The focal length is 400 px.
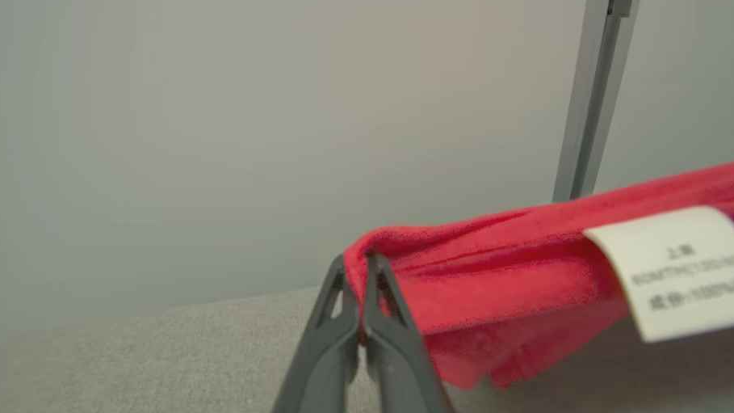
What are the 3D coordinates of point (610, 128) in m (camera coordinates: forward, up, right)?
(0.516, 0.102, 0.317)

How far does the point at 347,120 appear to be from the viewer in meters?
0.465

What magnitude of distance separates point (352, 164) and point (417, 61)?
138 millimetres

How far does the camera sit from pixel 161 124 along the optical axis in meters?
0.443

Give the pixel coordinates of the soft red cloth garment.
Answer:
(538, 277)

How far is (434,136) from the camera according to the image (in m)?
0.485

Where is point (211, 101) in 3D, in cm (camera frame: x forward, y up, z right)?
(43.9, 11.4, -16.9)

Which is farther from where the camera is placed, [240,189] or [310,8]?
[240,189]

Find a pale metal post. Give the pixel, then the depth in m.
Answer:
(599, 66), 0.478 m

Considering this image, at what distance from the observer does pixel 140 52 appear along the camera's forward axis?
0.410m

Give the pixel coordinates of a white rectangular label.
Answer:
(688, 272)

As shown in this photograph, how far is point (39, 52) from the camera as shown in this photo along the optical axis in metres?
0.397

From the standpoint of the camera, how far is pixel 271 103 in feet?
1.468

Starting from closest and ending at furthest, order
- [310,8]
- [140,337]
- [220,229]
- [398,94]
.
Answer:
[140,337] < [310,8] < [398,94] < [220,229]

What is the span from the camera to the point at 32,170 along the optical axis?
448mm

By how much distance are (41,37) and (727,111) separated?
0.808 metres

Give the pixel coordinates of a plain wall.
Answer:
[175, 91]

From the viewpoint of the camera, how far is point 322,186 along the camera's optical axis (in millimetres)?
498

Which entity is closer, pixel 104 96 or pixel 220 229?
pixel 104 96

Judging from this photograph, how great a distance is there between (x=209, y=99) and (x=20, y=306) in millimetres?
416

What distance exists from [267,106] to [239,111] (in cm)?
3.2
